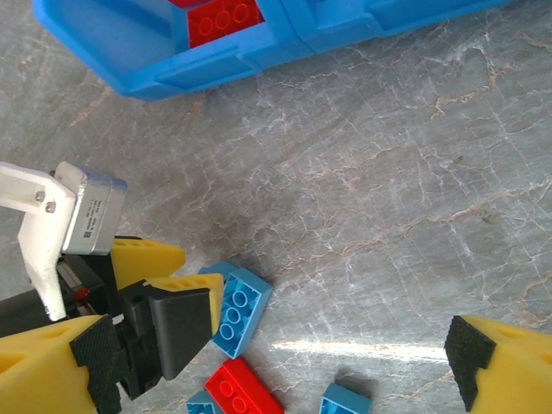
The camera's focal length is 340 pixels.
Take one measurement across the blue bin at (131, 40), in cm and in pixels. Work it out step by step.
Actual size ≈ 16.1 cm
Edge pixels: (72, 50), (310, 50)
Apparent size = 310 − 72 = 238 px
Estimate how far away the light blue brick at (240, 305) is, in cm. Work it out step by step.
Actual size ≈ 6.7 cm
Edge pixels: (223, 351), (253, 273)
Apparent size = √((253 − 223)² + (351 − 273)²) = 84 px
Depth = focal length × actual size / apparent size = 340 × 6.7 / 84 = 27.1 cm
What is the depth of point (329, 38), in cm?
19.7
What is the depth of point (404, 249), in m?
0.225
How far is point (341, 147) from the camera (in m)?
0.240
